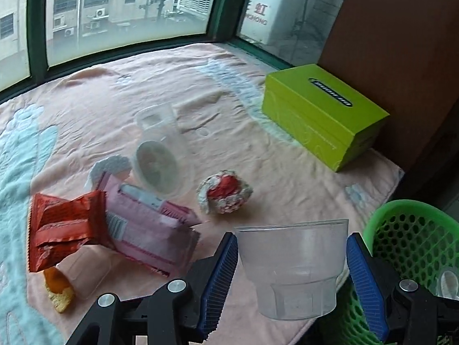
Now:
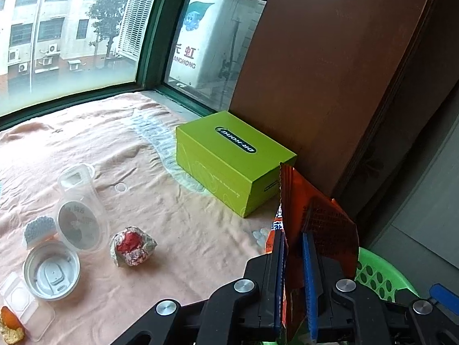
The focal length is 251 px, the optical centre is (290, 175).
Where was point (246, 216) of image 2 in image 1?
[338, 170]
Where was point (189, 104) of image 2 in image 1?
[265, 58]
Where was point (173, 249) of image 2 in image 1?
[266, 198]
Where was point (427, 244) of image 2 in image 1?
out of view
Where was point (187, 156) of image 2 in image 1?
[277, 104]
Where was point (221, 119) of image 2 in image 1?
[311, 71]
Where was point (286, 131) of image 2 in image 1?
[378, 90]
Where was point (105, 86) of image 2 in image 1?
[174, 36]
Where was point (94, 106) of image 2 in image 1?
[163, 54]
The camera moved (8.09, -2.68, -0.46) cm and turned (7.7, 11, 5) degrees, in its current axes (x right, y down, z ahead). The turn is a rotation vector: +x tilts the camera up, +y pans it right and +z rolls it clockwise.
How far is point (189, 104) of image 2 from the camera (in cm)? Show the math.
In image 1: (265, 58)
Lens distortion: too large to triangulate
Depth by eye ≈ 75.7 cm
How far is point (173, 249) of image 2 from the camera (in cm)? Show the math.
In image 1: (266, 198)
Lens distortion: too large to triangulate
Depth by eye ≈ 33.1 cm
